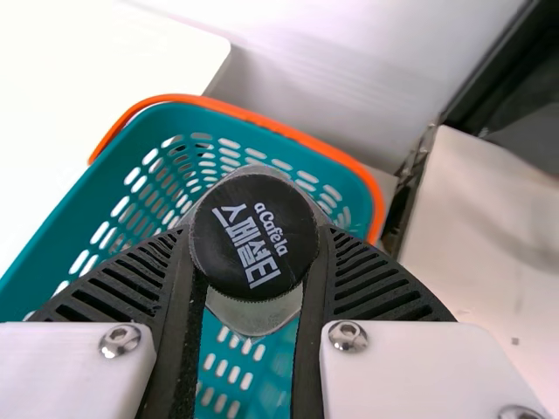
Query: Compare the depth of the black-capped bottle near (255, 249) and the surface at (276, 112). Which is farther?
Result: the surface at (276, 112)
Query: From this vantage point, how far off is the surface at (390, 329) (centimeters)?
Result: 6.9 cm
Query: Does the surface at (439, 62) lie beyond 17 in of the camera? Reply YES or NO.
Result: YES
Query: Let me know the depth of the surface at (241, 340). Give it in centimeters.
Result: 44.8 cm
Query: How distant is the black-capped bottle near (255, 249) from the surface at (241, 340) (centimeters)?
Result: 39.0 cm
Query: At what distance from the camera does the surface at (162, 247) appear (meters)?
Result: 0.108 m
